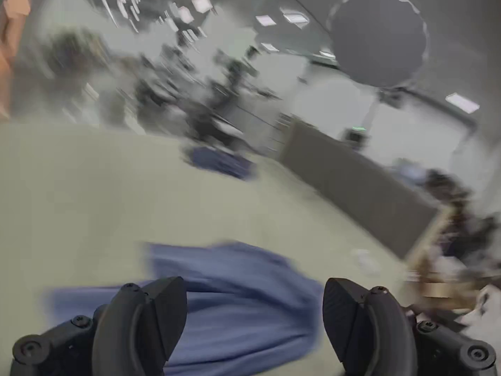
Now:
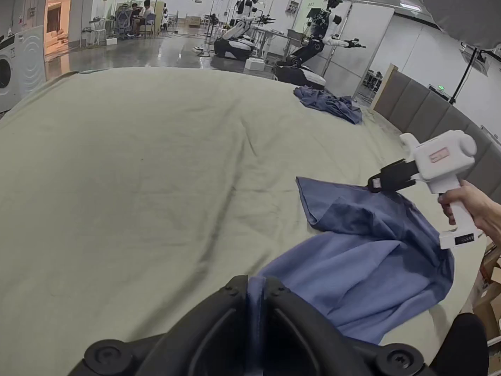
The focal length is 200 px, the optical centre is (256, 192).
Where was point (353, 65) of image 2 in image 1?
[267, 114]
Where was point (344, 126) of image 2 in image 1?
[228, 183]
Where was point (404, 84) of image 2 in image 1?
[305, 133]
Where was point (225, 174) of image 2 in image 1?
[90, 241]
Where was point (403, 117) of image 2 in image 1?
[301, 163]
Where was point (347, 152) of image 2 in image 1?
[217, 210]
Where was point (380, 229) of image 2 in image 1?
[212, 287]
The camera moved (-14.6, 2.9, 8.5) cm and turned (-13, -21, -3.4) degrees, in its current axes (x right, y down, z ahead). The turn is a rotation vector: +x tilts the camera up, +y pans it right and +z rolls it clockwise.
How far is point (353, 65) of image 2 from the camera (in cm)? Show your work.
Same point in image 1: (267, 114)
Lens distortion: too large to triangulate
Depth ~ 238.7 cm
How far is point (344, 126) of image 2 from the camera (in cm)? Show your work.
Same point in image 1: (228, 183)
Lens distortion: too large to triangulate
Depth ~ 66.9 cm
